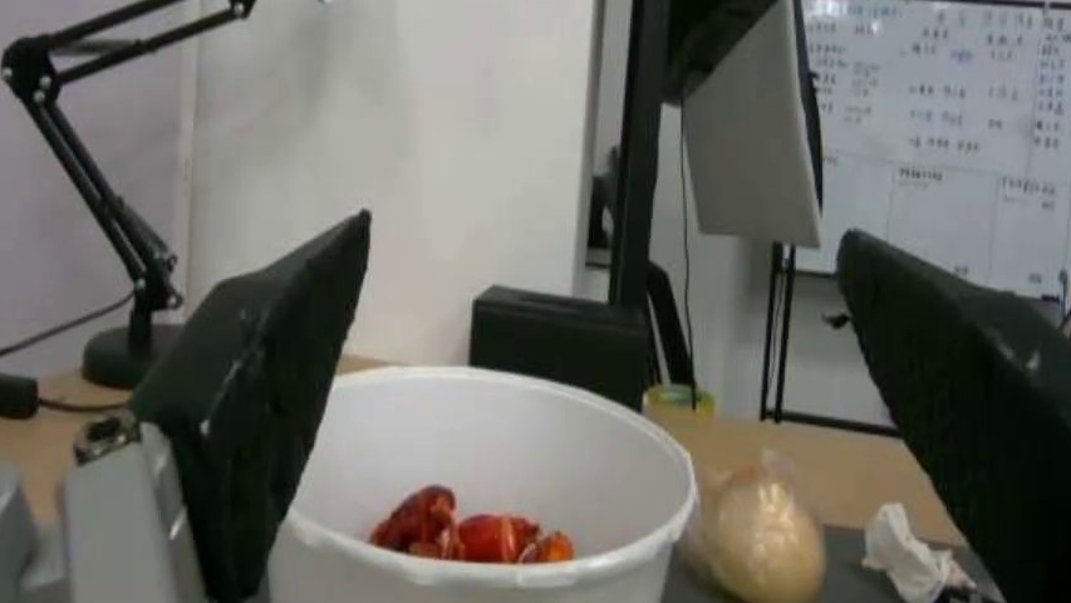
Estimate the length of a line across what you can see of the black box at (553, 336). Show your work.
True size ≈ 19.9 cm
Opposite edges: (472, 314), (647, 363)
Apparent size = √((647 − 472)² + (363 − 314)²) = 182 px
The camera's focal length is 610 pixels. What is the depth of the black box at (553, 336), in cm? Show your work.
Depth = focal length × true size / apparent size = 610 × 19.9 / 182 = 66.7 cm
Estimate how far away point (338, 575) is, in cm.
23.3
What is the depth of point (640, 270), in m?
0.933
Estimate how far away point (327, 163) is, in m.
0.834
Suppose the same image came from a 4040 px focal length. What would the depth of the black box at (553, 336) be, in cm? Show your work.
Depth = focal length × true size / apparent size = 4040 × 19.9 / 182 = 441.7 cm
